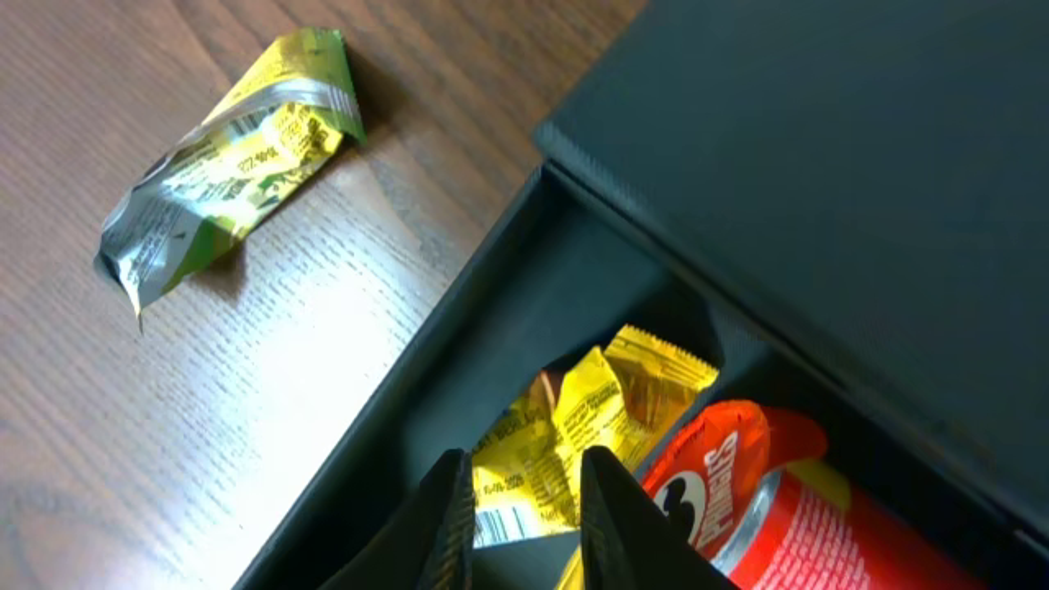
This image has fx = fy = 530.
Would the green packet located at (249, 154) go between two walls 8.8 cm apart? Write 1 for yes and 0 for no.
1
Where along the depth axis is the yellow snack packet located at (631, 385), counting from the camera? (Unit: centimeters) Reply in plain English.
The depth of the yellow snack packet located at (631, 385) is 16.0 cm.
What's the biggest dimension of the green packet located at (249, 154)? (Unit: centimeters) Reply in plain English.
A ruler laid along the green packet located at (249, 154) would read about 10.8 cm.
